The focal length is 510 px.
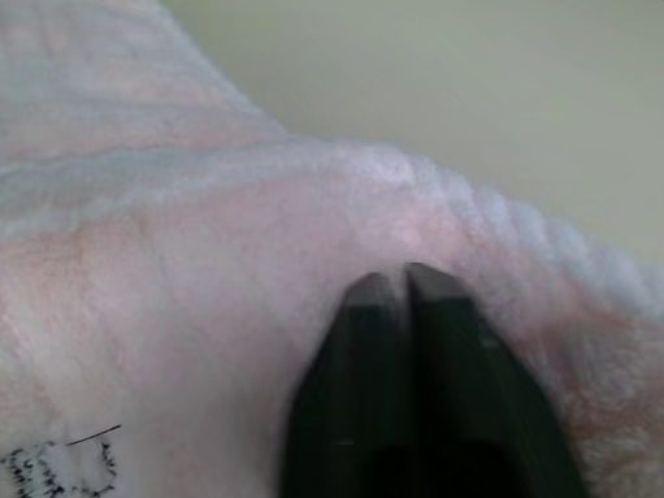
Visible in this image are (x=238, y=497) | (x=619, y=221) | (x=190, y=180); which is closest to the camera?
(x=238, y=497)

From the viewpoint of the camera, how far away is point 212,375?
8.5cm

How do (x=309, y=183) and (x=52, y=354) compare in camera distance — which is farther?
(x=309, y=183)

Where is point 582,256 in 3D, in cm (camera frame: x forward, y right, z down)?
(9.6, 4.8, 0.1)

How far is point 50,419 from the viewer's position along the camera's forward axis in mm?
79

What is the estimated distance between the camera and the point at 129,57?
0.591 ft

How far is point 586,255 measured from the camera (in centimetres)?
9.6

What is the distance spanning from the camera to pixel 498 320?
0.09m

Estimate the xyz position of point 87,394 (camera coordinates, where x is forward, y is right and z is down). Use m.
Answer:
(0.081, -0.039, 0.023)

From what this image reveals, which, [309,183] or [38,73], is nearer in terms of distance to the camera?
[309,183]

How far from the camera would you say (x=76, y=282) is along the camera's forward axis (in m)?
0.09

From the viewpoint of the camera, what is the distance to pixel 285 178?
0.365 feet

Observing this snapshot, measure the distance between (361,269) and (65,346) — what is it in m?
0.05

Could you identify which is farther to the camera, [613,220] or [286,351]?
[613,220]

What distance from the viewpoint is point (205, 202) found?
0.341 feet

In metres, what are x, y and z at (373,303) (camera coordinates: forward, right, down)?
(0.081, 0.007, 0.009)

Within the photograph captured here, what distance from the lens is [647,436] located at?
67 mm

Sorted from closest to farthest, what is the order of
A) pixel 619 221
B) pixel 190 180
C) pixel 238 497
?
pixel 238 497, pixel 190 180, pixel 619 221

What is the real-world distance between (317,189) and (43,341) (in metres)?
0.06

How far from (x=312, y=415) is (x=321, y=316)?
0.097 ft

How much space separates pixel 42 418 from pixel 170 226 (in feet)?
0.13

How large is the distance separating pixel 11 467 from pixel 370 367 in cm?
5.4

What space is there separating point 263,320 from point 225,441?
0.070 feet
